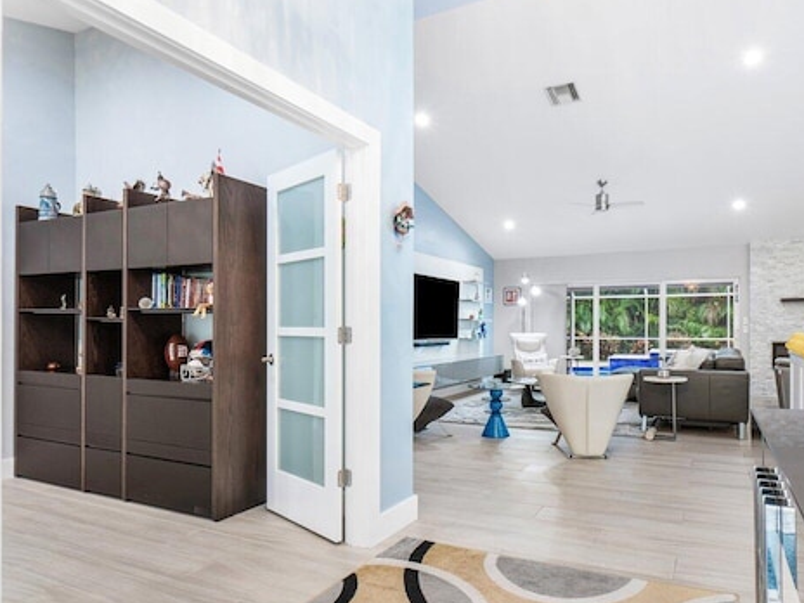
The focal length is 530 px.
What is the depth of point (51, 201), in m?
3.959
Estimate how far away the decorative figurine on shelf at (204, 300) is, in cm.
326.3
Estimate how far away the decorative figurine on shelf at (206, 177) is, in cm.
342.0
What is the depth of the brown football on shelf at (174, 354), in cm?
358.4
